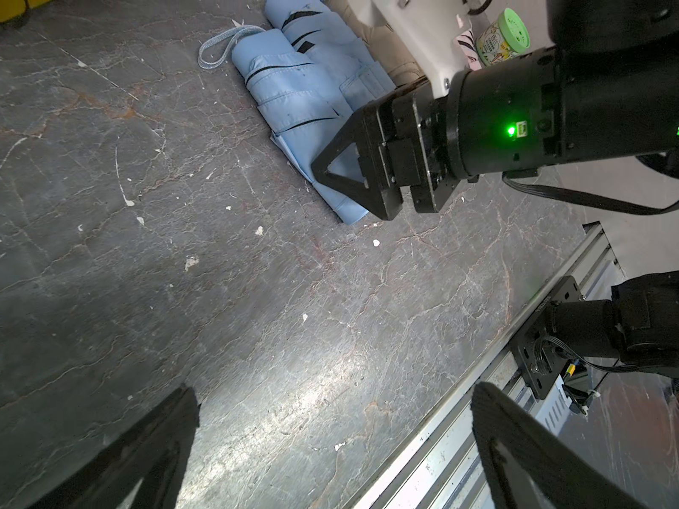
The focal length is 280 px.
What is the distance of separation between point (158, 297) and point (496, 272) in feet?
1.195

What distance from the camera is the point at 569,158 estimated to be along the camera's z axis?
0.143 metres

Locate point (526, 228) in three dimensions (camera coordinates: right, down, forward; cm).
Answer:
(27.7, -3.7, 42.8)

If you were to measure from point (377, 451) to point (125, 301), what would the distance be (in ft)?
0.687

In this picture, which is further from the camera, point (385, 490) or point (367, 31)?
point (367, 31)

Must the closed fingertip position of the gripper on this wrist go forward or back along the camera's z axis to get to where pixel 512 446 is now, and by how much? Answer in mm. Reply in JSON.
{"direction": "back", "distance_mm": 19}

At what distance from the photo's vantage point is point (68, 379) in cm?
15.1

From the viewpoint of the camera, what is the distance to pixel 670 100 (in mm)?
112

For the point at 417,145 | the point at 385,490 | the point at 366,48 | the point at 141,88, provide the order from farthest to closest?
the point at 366,48
the point at 385,490
the point at 141,88
the point at 417,145

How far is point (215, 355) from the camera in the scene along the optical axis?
0.188 metres

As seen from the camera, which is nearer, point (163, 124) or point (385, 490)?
point (163, 124)

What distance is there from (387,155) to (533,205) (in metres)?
0.401

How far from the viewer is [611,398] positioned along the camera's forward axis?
437 millimetres

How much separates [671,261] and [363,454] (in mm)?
661

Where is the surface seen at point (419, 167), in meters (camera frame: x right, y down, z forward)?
(0.045, -0.047, 0.161)

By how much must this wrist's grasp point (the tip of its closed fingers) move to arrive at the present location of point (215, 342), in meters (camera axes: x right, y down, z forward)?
(-0.081, 0.008, 0.093)

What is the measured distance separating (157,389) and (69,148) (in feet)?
0.484

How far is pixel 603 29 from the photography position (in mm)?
103

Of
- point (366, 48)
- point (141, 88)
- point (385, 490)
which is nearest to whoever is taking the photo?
point (141, 88)

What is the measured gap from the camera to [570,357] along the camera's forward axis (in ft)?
1.236

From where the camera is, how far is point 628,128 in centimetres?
12.4

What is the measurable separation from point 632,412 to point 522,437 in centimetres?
59.0

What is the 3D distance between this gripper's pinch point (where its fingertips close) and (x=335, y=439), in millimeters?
147

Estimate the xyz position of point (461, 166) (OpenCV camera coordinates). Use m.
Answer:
(0.071, -0.049, 0.168)

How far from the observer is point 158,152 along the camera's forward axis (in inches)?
7.68

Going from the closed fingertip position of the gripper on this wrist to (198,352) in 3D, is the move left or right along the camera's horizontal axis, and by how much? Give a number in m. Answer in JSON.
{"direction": "left", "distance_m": 0.089}

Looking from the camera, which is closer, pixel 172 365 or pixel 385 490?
pixel 172 365
